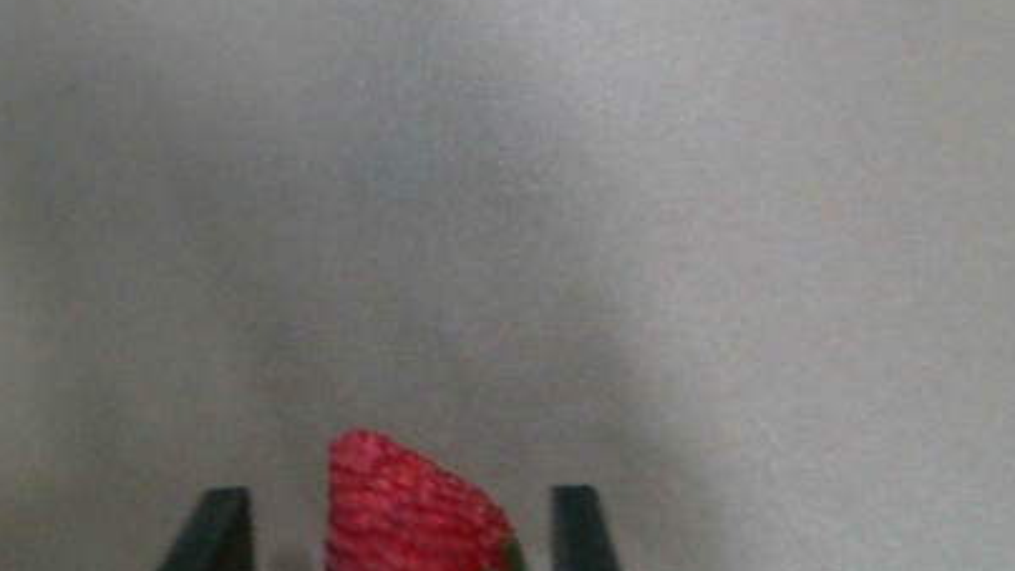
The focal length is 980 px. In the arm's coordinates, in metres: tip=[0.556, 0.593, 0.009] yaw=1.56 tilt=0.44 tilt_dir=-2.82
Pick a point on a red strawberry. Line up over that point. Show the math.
Red strawberry: at (421, 552)
Going straight down, the gripper lands at: (400, 539)
Gap right in the picture ~ 0.005 m
Gap up in the picture ~ -0.002 m
Picture right, in the arm's axes = (cos(yaw), sin(yaw)) = (cos(1.56), sin(1.56)) = (0.011, 1.000)
Picture up, in the arm's axes = (-sin(yaw), cos(yaw)) = (-1.000, 0.011)
Move = gap right * picture right + gap up * picture up = 0.005 * (0.011, 1.000) + (-0.002) * (-1.000, 0.011) = (0.002, 0.005) m
New position = tip + move = (0.556, 0.593) + (0.002, 0.005) = (0.558, 0.598) m
Distance to move = sqrt(0.002**2 + 0.005**2) = 0.005 m
Lined up before moving (within 0.02 m)? 0.005 < 0.02, so yes
